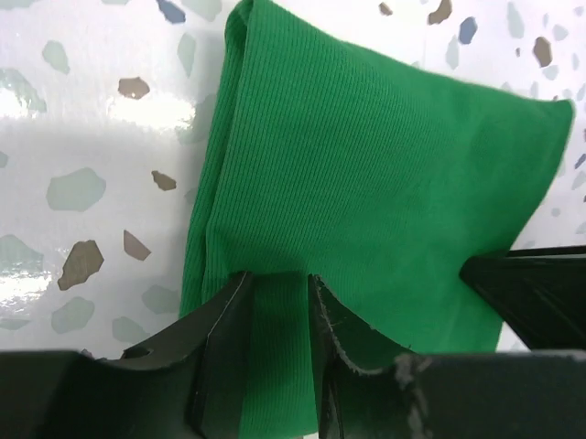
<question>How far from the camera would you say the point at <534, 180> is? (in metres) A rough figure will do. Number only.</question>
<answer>0.19</answer>
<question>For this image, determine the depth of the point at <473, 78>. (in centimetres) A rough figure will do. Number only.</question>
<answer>20</answer>
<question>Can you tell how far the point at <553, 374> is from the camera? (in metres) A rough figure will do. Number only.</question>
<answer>0.03</answer>
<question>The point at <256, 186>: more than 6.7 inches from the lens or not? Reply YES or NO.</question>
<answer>NO</answer>
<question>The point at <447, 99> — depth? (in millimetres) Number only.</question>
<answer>163</answer>
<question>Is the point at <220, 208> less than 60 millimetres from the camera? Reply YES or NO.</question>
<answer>NO</answer>
